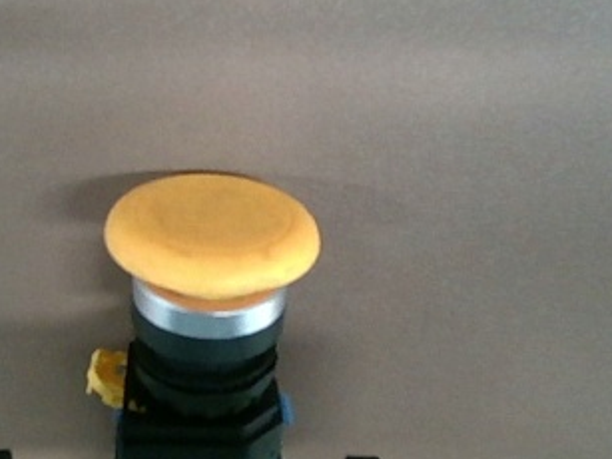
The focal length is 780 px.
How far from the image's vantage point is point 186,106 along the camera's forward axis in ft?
0.48

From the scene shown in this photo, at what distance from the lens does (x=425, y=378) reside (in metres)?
0.18

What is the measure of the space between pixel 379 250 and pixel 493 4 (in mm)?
53

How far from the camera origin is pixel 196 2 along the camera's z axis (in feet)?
0.45

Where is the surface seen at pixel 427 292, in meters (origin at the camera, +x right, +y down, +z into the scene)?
(0.026, 0.014, 0.171)

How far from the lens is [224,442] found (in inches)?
5.77

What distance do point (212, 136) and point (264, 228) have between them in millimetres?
26

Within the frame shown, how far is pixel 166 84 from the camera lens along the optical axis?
0.14 m

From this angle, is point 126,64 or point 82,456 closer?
point 126,64

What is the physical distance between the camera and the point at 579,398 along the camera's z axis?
0.623 feet

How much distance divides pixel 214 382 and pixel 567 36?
92mm

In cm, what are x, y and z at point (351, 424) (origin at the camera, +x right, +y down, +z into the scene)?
(1.0, 4.6, 18.4)

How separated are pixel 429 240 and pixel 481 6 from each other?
0.05 metres

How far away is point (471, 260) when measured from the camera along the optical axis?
0.555ft

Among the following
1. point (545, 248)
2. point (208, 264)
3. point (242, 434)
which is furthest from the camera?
point (545, 248)

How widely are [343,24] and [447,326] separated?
72 millimetres

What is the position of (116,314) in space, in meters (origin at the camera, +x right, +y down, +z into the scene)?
(-0.041, 0.018, 0.163)

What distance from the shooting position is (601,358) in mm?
185

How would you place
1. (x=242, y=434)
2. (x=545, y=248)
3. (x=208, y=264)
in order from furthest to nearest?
(x=545, y=248) → (x=242, y=434) → (x=208, y=264)

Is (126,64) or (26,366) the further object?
(26,366)

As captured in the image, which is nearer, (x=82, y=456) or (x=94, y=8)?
(x=94, y=8)

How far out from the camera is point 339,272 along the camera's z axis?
0.545 ft
